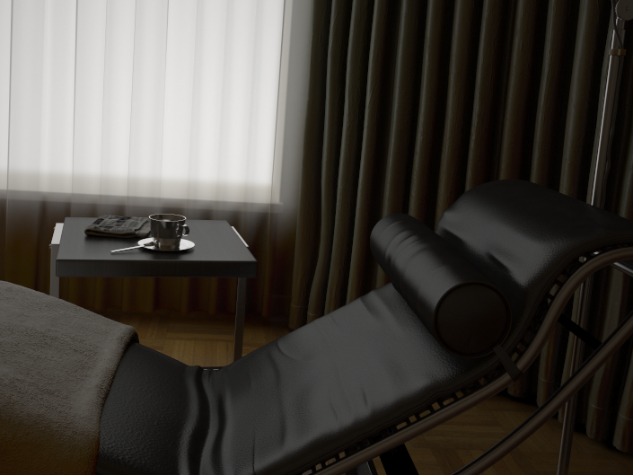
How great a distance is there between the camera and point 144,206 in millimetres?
2991

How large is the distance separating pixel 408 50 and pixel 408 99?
0.16 meters

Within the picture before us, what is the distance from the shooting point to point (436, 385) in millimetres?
1309

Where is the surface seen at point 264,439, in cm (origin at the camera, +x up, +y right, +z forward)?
(-35, -9, 141)

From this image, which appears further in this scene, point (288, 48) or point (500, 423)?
point (288, 48)

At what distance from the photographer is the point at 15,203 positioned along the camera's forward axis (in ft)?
9.56

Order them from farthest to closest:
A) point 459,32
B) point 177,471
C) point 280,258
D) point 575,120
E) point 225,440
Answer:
1. point 280,258
2. point 459,32
3. point 575,120
4. point 225,440
5. point 177,471

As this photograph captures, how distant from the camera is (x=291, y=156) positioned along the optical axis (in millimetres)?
3018

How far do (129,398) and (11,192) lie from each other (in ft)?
5.46

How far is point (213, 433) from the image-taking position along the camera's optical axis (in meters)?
1.53

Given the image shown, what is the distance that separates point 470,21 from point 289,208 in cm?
101

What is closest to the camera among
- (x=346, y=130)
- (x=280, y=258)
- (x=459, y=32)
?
(x=459, y=32)

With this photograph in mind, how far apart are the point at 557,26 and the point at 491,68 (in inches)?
9.0

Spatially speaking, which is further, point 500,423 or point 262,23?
point 262,23

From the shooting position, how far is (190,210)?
2991 mm

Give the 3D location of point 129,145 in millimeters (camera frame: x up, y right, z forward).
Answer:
(345, -698, 2919)

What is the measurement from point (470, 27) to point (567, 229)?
4.29 ft

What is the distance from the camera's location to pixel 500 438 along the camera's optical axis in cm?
235

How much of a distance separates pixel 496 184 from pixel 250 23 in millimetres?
1485

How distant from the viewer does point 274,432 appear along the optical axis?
141 centimetres

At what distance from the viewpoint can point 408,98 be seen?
8.55ft

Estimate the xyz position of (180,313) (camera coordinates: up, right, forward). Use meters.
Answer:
(-0.31, -0.55, 3.20)

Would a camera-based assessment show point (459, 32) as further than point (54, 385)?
Yes
